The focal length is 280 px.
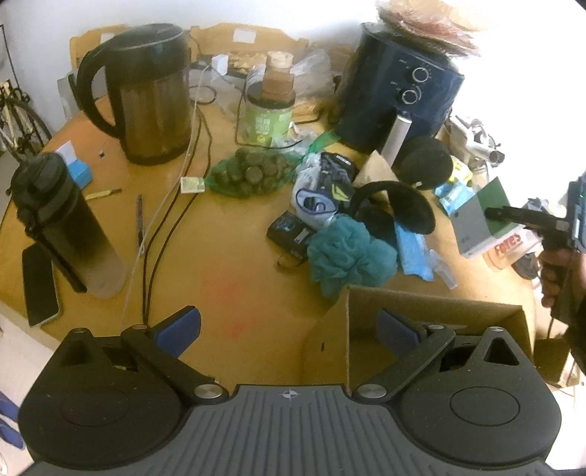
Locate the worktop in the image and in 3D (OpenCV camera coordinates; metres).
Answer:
[232,258], at (-0.091, 0.031, 0.411)

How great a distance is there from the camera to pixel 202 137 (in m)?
0.55

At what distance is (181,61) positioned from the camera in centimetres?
37.0

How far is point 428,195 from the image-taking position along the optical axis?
58.9cm

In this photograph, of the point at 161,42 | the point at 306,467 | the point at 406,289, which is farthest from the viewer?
the point at 406,289

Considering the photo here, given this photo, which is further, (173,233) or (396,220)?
(396,220)

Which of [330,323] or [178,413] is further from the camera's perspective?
[330,323]

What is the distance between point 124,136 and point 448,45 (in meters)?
0.61

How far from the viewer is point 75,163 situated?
398 millimetres

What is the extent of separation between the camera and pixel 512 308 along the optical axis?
25.9 cm

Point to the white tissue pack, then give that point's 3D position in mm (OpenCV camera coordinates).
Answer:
(474, 225), at (302, -23, 390)

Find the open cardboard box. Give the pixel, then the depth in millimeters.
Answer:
(433, 307), 255 millimeters

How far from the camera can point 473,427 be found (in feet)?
0.13

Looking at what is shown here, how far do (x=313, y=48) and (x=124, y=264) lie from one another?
759 millimetres

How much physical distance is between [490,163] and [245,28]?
0.81 m

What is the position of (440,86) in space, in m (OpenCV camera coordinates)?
(0.292, -0.301, 0.432)

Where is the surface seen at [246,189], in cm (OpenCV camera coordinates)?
(-7.9, -8.2, 46.1)

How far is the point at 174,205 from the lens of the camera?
0.44 m

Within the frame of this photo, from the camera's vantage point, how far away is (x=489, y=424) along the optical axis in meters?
0.04

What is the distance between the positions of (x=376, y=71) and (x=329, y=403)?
55.9 centimetres
